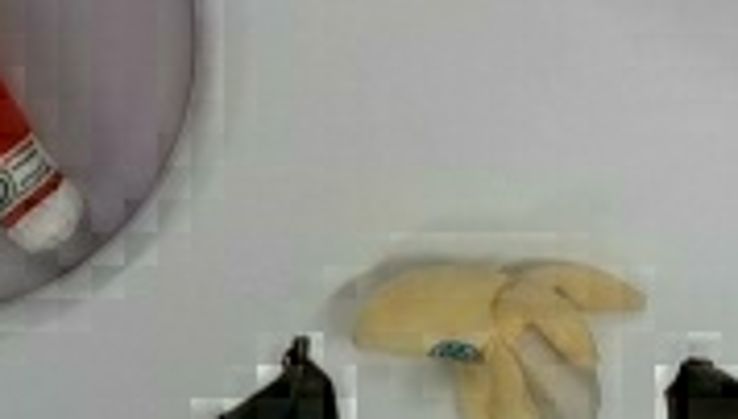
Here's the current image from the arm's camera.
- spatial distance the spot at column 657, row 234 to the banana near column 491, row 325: 0.088 m
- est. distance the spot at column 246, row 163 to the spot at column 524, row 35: 0.137 m
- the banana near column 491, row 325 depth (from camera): 0.564 m
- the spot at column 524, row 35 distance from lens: 0.578 m
